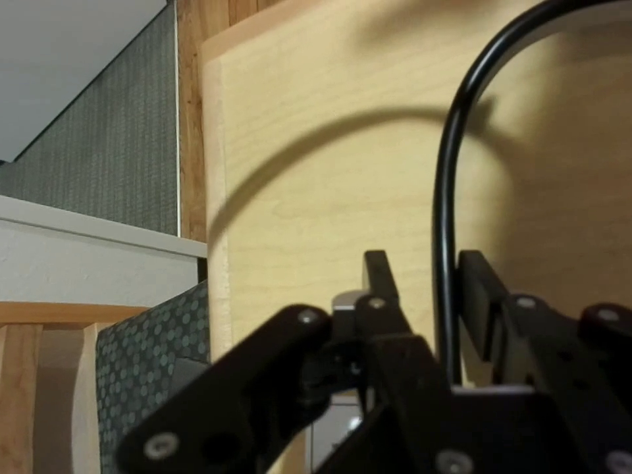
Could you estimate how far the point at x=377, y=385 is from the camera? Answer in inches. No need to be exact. I'd estimate 4 in.
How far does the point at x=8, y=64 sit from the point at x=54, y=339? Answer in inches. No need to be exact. Close to 47 in.
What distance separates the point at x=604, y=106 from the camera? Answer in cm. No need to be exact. Its depth is about 16 cm.
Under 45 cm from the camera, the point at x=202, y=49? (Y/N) Y
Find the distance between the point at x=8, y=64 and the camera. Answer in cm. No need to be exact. Roughly 157 cm from the viewpoint.
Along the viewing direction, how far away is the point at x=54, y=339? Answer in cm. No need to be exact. It's 78 cm away.
